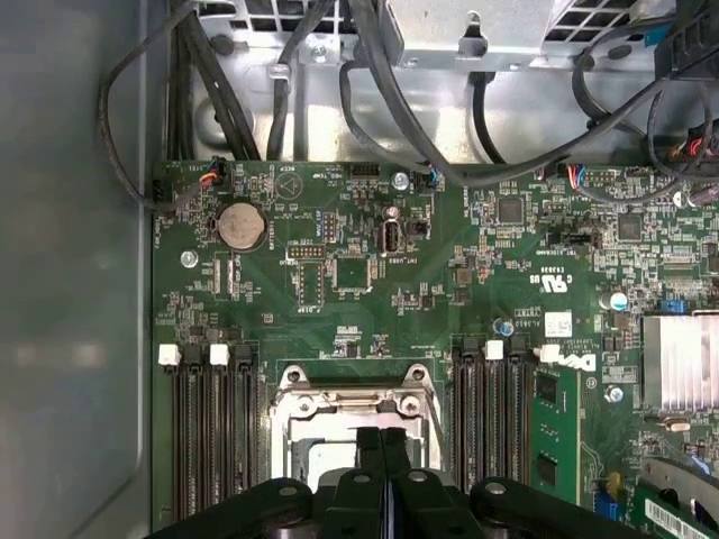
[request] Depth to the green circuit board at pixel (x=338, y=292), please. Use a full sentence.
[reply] The green circuit board at pixel (x=338, y=292) sits 0.201 m from the camera.
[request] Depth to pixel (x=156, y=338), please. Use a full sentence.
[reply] Pixel (x=156, y=338) sits 0.196 m from the camera.
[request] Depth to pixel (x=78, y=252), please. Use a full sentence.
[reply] Pixel (x=78, y=252) sits 0.144 m from the camera.
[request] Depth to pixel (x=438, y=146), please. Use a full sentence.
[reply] Pixel (x=438, y=146) sits 0.219 m from the camera.
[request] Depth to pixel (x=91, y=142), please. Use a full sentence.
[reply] Pixel (x=91, y=142) sits 0.152 m from the camera.
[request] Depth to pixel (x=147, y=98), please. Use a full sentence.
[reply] Pixel (x=147, y=98) sits 0.194 m from the camera.
